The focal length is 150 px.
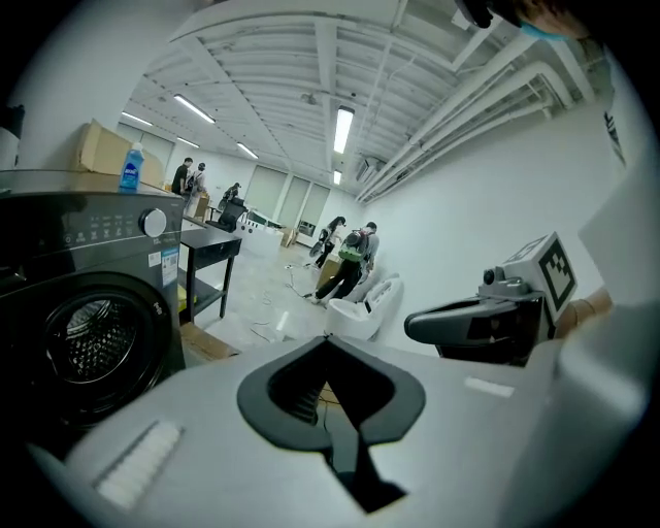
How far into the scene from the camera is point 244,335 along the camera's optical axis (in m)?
1.296

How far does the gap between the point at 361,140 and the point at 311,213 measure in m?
2.540

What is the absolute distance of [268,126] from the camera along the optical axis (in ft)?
8.746

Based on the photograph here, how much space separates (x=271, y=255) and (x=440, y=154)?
3.518 meters

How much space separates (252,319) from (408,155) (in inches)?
117.23

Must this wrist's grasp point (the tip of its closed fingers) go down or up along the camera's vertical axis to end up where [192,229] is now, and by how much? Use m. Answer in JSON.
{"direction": "up", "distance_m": 0.291}

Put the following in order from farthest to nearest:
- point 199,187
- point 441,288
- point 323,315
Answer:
point 199,187
point 323,315
point 441,288

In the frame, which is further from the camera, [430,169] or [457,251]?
[430,169]

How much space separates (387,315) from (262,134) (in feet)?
15.181

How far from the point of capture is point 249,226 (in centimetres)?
321.9

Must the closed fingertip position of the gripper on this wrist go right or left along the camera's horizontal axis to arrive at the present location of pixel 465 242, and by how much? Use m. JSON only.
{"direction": "right", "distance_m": 1.081}

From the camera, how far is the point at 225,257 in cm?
102.2

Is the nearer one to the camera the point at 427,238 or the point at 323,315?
the point at 427,238

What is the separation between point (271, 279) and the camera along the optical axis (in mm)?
2585

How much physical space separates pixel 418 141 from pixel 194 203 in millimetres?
4626

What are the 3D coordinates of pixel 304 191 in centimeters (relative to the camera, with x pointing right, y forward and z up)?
(-63.4, 441.0, 213.4)

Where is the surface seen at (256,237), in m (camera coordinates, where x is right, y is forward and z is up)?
(-1.557, 3.292, 0.550)

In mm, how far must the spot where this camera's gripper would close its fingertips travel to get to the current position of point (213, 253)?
1058

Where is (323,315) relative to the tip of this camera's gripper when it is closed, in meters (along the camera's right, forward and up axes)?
(-0.046, 2.097, -0.722)

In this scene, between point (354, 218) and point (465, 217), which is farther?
point (354, 218)

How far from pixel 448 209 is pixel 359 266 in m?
1.371

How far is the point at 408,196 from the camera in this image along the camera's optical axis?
2269mm

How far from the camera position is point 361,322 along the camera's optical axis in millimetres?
1615

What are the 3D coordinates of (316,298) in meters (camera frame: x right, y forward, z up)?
(-0.158, 2.458, -0.586)

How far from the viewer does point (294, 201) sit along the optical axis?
14.643 ft

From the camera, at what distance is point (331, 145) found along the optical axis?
8.498ft

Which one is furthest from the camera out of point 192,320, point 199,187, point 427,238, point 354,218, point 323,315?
point 354,218
